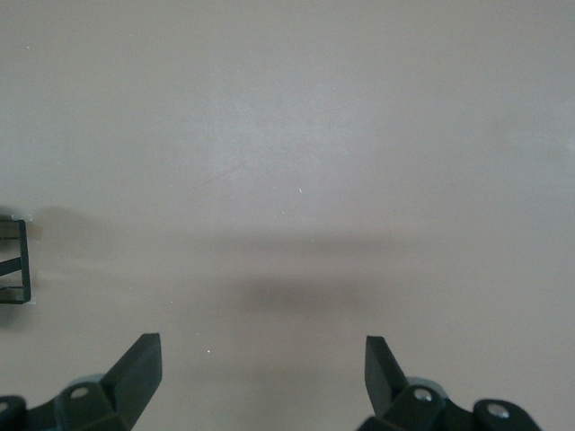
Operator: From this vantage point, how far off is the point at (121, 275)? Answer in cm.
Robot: approx. 54.6 cm
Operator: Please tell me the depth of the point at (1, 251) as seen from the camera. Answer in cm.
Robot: approx. 53.6 cm
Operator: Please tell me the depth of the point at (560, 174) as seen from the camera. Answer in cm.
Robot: approx. 53.4 cm
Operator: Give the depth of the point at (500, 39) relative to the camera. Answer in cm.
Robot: approx. 51.1 cm
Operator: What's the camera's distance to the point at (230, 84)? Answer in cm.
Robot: approx. 51.4 cm
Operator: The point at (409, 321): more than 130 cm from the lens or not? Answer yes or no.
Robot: no
